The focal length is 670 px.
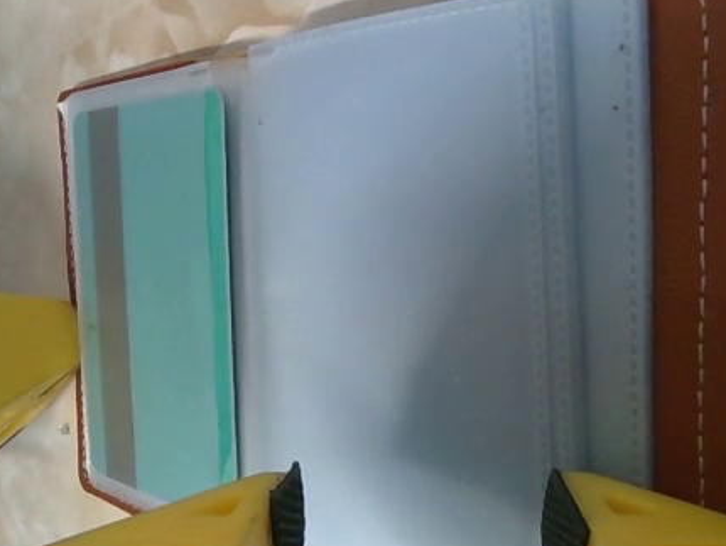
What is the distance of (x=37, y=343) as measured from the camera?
16.6 cm

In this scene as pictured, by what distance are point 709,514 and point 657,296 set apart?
27 mm

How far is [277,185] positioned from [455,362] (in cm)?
4.5

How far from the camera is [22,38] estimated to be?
0.192 m

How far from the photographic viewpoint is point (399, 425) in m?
0.108

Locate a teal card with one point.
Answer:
(159, 300)

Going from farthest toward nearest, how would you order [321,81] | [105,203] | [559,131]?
[105,203] > [321,81] > [559,131]

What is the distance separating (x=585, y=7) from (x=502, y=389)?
0.054m

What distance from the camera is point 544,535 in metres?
0.094

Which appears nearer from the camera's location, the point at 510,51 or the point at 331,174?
the point at 510,51

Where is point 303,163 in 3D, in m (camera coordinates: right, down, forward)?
(-0.010, -0.019, 0.115)

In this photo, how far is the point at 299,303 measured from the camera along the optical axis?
0.390ft

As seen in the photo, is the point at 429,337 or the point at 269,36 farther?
the point at 269,36

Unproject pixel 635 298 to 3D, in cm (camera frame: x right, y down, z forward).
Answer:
(3.6, 0.3, 8.6)

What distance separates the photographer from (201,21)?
0.469 feet

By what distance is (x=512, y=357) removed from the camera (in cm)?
9.4

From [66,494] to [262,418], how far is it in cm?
10.2

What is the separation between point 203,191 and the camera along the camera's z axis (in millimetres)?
132
